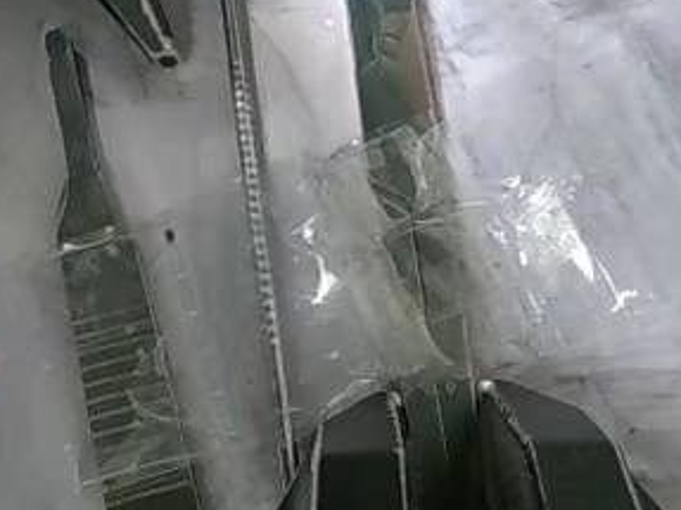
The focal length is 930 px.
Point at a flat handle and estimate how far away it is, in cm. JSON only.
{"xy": [110, 340], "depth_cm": 11.2}
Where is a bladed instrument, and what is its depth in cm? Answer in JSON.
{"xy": [397, 103], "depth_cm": 11.9}
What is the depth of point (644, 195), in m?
0.114
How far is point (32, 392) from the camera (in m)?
0.112
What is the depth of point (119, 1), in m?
0.119
